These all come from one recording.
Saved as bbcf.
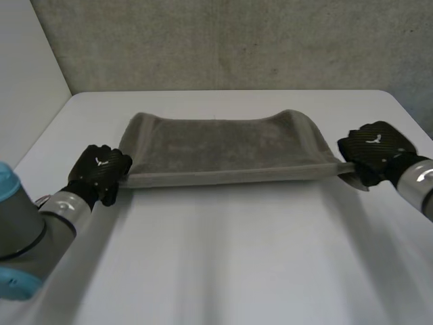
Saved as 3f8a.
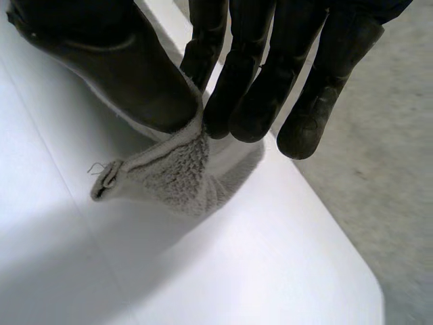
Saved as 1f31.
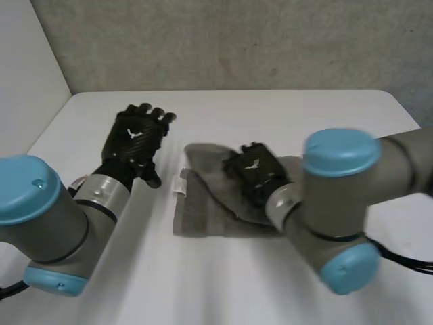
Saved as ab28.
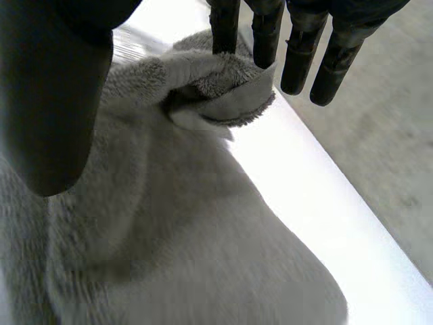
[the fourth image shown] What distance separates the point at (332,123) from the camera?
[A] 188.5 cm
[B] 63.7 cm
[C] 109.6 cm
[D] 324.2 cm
[B] 63.7 cm
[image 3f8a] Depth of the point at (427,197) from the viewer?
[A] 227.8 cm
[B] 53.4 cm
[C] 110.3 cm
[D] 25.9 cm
[B] 53.4 cm
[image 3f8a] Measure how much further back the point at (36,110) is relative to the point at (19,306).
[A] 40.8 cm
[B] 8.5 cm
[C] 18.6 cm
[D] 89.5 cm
[B] 8.5 cm
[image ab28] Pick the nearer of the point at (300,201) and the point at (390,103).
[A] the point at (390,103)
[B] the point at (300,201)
[B] the point at (300,201)
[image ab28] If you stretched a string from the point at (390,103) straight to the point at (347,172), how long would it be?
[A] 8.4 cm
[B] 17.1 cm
[B] 17.1 cm
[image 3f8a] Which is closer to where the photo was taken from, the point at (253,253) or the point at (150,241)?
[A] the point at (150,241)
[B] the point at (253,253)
[A] the point at (150,241)
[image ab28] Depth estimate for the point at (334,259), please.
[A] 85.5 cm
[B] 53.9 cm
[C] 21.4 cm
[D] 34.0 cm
[D] 34.0 cm
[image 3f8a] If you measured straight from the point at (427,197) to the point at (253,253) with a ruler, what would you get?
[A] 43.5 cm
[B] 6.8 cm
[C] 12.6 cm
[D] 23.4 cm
[A] 43.5 cm
